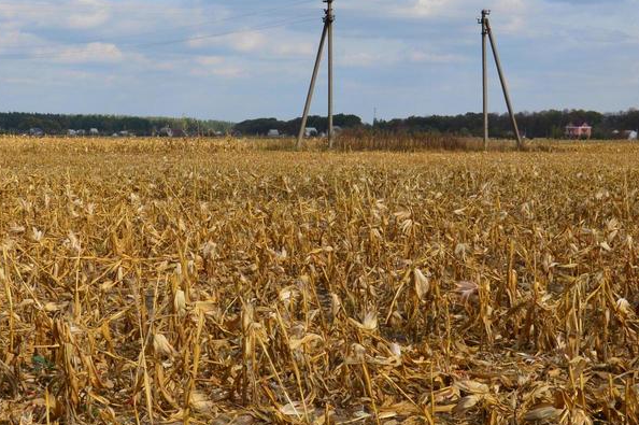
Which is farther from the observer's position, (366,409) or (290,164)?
(290,164)

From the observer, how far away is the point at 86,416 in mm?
5171

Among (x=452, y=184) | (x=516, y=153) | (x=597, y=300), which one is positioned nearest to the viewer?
(x=597, y=300)

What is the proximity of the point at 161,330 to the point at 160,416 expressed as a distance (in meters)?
1.25

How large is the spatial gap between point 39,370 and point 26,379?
0.75 feet

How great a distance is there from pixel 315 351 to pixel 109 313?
5.65 feet

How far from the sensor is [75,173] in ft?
66.8

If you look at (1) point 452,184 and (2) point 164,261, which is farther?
(1) point 452,184

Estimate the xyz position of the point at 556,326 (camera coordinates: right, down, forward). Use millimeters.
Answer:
(1465, 697, 6337)

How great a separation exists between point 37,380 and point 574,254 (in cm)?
487

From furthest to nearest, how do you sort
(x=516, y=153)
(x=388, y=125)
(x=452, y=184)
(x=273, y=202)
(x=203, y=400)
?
1. (x=388, y=125)
2. (x=516, y=153)
3. (x=452, y=184)
4. (x=273, y=202)
5. (x=203, y=400)

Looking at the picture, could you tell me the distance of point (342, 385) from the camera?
220 inches

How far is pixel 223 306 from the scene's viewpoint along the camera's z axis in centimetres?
733

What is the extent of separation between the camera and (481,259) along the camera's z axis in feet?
29.6

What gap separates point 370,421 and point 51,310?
87.8 inches

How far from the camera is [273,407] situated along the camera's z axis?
16.4 feet

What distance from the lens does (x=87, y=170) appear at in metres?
22.4

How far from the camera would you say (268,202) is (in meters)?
13.4

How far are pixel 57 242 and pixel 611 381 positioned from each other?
233 inches

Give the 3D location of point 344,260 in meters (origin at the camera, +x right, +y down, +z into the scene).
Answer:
(0.21, 0.40, 8.61)

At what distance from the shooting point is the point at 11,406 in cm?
523

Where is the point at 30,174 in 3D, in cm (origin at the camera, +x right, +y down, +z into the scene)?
(-582, -76, 1983)

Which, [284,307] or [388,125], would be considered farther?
[388,125]
